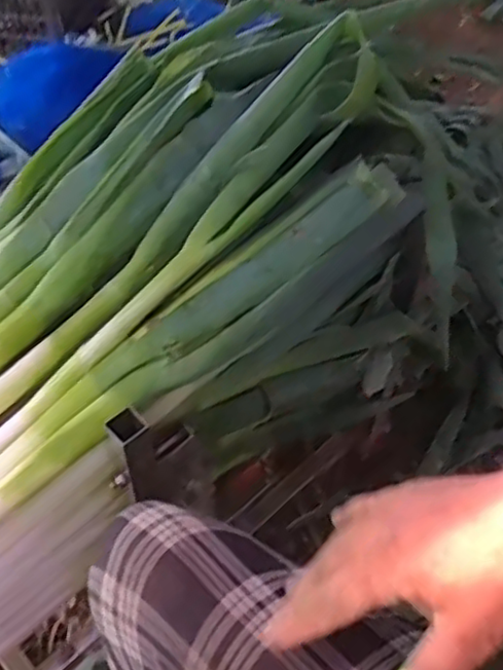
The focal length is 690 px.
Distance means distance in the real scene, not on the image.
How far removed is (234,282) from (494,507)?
30.9cm

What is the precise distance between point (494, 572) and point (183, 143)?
41.2 cm

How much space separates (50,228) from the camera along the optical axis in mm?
563

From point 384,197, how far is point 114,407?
0.27 meters

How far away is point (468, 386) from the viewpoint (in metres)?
0.99

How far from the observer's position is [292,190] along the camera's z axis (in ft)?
1.95

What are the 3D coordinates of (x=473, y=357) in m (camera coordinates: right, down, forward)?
(0.321, 0.032, 0.989)

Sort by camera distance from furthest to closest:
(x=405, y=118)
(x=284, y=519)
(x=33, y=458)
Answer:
(x=284, y=519), (x=405, y=118), (x=33, y=458)

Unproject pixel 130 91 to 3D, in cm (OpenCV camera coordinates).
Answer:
(-10.9, -21.8, 62.5)

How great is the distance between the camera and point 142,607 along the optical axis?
1.257ft

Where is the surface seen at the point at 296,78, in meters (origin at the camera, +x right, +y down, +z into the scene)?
(0.036, -0.203, 0.550)

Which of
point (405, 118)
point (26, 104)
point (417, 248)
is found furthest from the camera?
point (26, 104)

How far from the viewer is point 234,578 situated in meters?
0.39

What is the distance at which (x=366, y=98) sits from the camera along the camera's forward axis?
552mm

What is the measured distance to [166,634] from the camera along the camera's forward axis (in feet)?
1.24

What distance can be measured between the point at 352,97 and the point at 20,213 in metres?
0.30

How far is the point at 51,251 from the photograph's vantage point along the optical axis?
554 mm

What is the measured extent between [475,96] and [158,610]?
57.25 inches

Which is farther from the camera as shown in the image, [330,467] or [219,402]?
[330,467]

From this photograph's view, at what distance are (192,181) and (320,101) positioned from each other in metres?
0.12

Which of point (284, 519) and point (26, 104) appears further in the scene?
point (26, 104)

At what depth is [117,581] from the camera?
39.5cm

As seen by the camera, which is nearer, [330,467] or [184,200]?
[184,200]
